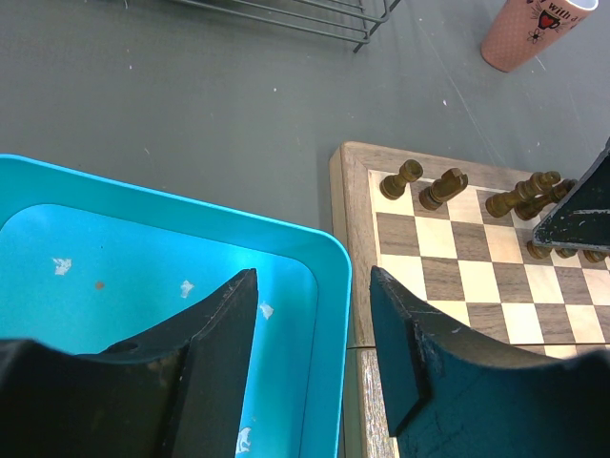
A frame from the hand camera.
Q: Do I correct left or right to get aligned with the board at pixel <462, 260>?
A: Right, no doubt.
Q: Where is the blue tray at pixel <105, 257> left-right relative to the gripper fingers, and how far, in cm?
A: About 11.9 cm to the left, I think.
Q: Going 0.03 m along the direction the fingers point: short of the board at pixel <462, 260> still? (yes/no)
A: yes
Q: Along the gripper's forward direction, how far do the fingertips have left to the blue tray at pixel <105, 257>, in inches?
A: Around 1.6 in forward.
